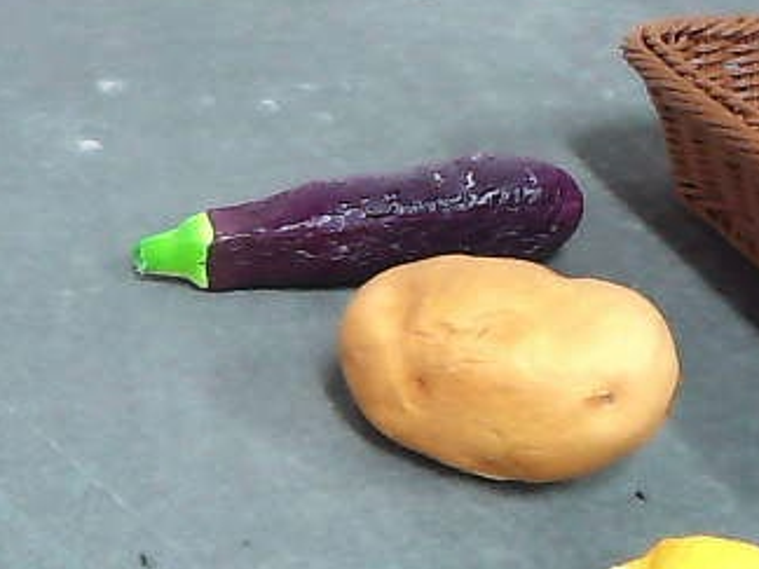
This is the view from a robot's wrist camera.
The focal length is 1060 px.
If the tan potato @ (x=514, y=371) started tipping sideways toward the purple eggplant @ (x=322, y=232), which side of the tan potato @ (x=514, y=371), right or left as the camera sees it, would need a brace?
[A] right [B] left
B
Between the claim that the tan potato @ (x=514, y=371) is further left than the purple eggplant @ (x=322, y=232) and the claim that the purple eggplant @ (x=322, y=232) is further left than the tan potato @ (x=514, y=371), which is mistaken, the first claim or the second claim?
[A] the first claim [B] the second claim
A
